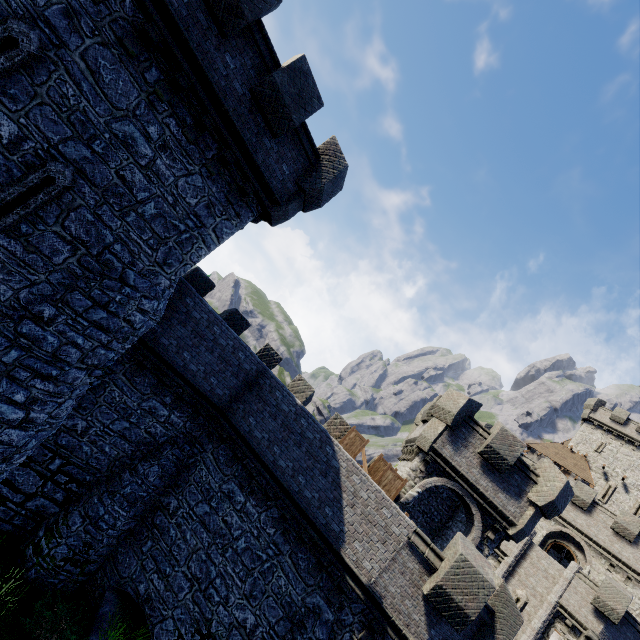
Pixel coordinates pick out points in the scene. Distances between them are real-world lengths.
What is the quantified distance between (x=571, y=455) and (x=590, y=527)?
51.0ft

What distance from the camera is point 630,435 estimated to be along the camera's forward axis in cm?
3816

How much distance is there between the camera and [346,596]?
11273 mm

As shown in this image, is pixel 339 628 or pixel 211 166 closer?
pixel 211 166

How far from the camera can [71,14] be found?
271 inches

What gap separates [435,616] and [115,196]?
1610 cm

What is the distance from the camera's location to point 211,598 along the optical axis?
11.6 meters

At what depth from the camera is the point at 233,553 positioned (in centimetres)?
1205

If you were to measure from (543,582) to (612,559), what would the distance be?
683 centimetres

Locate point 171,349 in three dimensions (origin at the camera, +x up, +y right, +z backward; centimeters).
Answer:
(-114, -572, -1233)

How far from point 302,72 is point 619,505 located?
5033 cm

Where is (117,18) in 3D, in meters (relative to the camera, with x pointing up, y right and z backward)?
(6.88, -4.62, -7.30)

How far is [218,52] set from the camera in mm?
8180

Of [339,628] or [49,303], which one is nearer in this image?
[49,303]

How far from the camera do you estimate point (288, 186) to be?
34.5 ft

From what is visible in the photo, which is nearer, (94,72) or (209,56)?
(94,72)

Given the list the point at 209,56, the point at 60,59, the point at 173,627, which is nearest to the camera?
the point at 60,59

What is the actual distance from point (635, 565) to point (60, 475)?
37.2 m

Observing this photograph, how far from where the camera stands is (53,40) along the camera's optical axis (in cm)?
688

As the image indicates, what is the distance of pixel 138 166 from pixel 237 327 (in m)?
10.2

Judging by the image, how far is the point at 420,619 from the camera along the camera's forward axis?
415 inches

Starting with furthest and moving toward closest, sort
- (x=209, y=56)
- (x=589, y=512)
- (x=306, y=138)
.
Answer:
(x=589, y=512), (x=306, y=138), (x=209, y=56)

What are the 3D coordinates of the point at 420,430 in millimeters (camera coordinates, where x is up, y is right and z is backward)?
(-6566, 5972, -19016)
